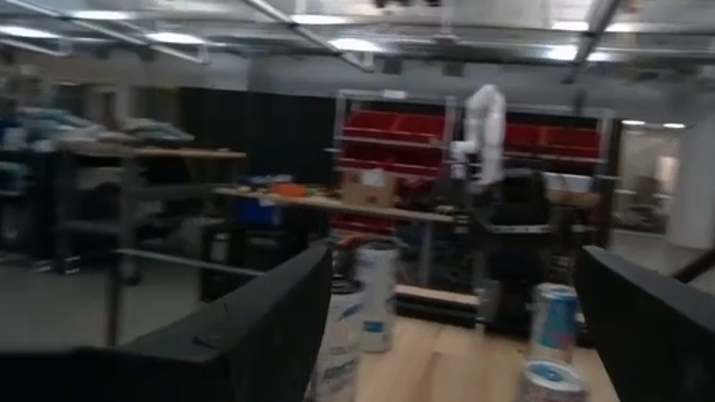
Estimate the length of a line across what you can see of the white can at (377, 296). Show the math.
Real size: about 15.9 cm
Opposite edges: (377, 241), (377, 351)
Size in the image = 351 - 241 = 110 px
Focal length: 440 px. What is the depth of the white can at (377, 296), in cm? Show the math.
Depth = focal length * real size / size in the image = 440 * 15.9 / 110 = 63.6 cm
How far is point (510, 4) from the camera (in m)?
3.915
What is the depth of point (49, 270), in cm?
337.9
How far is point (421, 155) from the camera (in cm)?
472.6
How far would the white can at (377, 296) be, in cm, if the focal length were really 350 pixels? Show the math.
Depth = focal length * real size / size in the image = 350 * 15.9 / 110 = 50.6 cm
